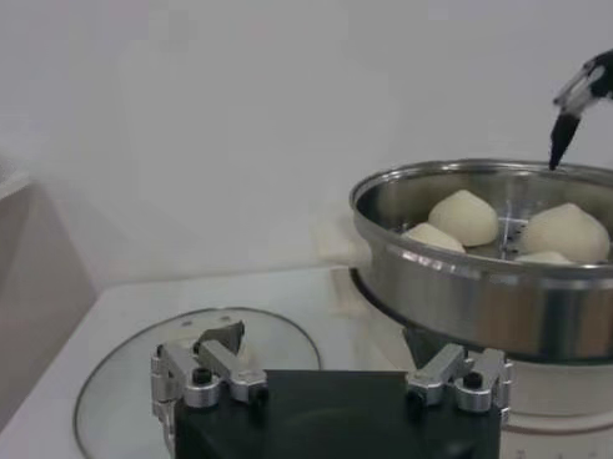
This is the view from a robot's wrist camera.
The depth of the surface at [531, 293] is 267 mm.
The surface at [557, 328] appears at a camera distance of 273 mm.
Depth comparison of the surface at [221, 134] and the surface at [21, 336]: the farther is the surface at [21, 336].
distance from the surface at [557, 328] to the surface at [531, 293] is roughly 34 mm
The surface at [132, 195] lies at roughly 677 mm from the camera.
